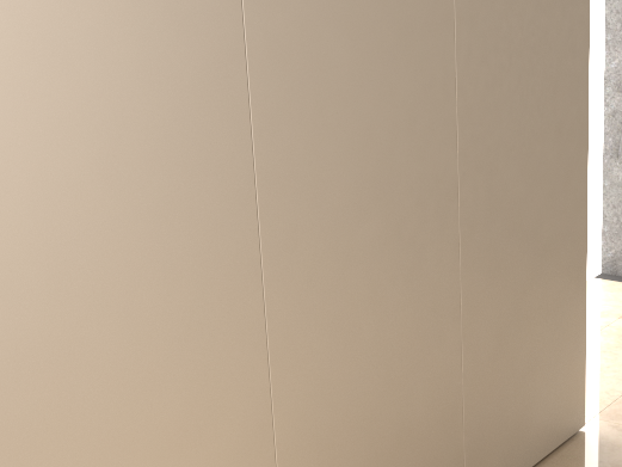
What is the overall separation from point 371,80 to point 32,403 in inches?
45.1

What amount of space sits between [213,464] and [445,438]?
3.13ft

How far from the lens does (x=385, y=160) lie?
8.80 feet

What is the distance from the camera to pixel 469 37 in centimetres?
291

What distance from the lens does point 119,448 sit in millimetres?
2133

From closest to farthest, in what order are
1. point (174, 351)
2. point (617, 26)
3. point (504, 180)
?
point (174, 351) < point (504, 180) < point (617, 26)

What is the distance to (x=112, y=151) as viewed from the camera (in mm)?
2034

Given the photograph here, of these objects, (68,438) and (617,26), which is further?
(617,26)

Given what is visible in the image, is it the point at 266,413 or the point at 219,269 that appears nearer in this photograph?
the point at 219,269

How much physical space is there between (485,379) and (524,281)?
0.35 meters

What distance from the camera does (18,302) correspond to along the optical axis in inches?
75.4

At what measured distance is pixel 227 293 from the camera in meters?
2.31

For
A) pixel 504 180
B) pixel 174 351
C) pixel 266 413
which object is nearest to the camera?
pixel 174 351

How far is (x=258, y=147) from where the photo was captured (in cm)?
233

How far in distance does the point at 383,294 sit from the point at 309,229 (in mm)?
359

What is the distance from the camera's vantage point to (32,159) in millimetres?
1904

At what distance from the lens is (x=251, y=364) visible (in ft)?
7.86

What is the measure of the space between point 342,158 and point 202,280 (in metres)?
0.51

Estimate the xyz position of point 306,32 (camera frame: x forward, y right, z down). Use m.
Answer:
(2.40, -0.01, -0.45)

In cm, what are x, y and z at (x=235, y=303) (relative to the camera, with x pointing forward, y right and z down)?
(234, -16, 15)

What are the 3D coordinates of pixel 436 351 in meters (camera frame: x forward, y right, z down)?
(2.97, 0.35, 0.33)

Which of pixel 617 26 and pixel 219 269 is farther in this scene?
pixel 617 26

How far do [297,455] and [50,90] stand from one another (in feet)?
3.63
